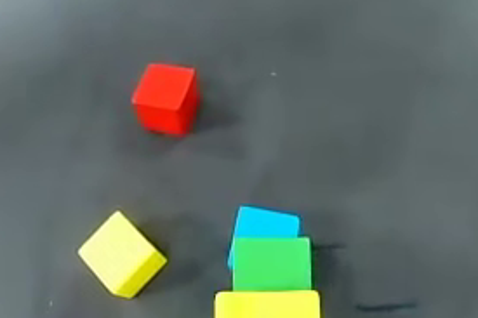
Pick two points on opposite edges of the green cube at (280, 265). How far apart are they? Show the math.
Real size ~ 2.9 cm
Endpoints: (233, 265), (310, 265)
Size in pixels = 310 - 233 = 77 px
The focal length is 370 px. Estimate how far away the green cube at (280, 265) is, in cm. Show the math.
Depth = focal length * real size / size in pixels = 370 * 2.9 / 77 = 13.9 cm
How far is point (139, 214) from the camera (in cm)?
20.0
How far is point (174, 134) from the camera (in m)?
0.219
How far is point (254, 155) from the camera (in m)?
0.220
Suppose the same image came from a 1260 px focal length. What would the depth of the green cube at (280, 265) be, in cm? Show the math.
Depth = focal length * real size / size in pixels = 1260 * 2.9 / 77 = 47.5 cm
